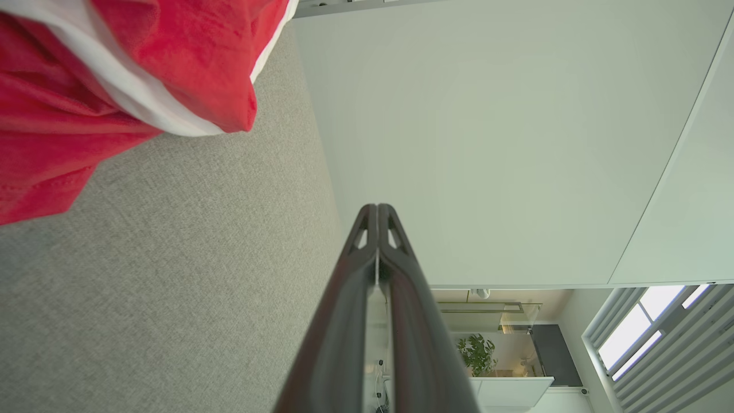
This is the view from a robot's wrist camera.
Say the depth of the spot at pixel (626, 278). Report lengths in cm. The depth is 96 centimetres.
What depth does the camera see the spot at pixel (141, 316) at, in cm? It's about 14 centimetres away.
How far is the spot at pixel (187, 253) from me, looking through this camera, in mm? Looks like 161 millimetres.
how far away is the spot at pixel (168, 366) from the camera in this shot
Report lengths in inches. About 6 inches from the camera.
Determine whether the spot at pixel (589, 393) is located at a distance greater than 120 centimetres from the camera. yes
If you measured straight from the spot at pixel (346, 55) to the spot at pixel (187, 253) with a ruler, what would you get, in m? They're about 0.59 metres apart.
